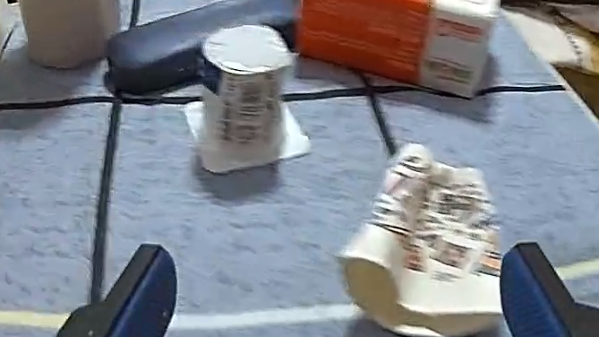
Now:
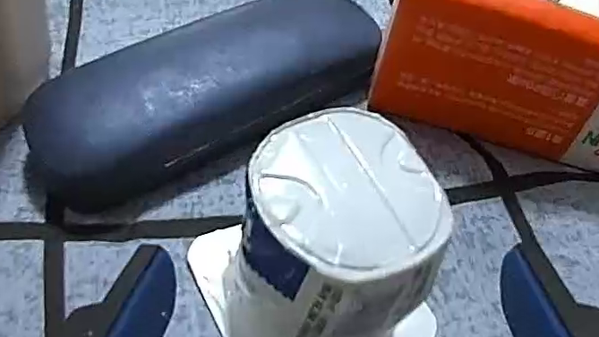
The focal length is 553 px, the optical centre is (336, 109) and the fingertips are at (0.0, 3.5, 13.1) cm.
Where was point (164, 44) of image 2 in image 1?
[186, 17]
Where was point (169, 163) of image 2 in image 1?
[182, 71]
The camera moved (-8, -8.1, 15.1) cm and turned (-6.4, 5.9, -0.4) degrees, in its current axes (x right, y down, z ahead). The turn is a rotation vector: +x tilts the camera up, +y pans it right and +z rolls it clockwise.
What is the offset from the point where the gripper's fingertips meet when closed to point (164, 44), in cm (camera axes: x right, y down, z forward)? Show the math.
Match in image 1: (186, 17)
Lens distortion: small
Without the rotation = (186, 17) rotated by (6.4, -5.9, 0.4) degrees = (119, -54)
Parallax in y = -54 - 44 = -98 px
Pixels from centre = -54 - 109 = -163 px
Depth = (focal length · move down - pixels from centre · move ahead) / parallax = (553 · (-8.1) - (-163) · 15.1) / (-98) = (-4479.3 - (-2461.3)) / (-98) = -2018 / (-98) = 20.6 cm
Right of the camera ≈ -6.7 cm
Down from the camera ≈ -2.5 cm
Offset = (right, down, depth) - fingertips = (-6.7, -2.5, 20.6) - (0.0, 3.5, 13.1) = (-6.7, -6.0, 7.5) cm
Between the fingers? no
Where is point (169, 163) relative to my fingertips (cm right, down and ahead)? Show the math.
Match in image 1: (182, 71)
Lens distortion: small
Without the rotation = (182, 71) rotated by (6.4, -5.9, 0.4) degrees = (116, 4)
Parallax in y = 4 - 163 = -159 px
Pixels from centre = 4 - 109 = -105 px
Depth = (focal length · move down - pixels from centre · move ahead) / parallax = (553 · (-8.1) - (-105) · 15.1) / (-159) = (-4479.3 - (-1585.5)) / (-159) = -2893.8 / (-159) = 18.2 cm
Right of the camera ≈ -5.7 cm
Down from the camera ≈ 1.8 cm
Offset = (right, down, depth) - fingertips = (-5.7, 1.8, 18.2) - (0.0, 3.5, 13.1) = (-5.7, -1.7, 5.1) cm
Between the fingers? no
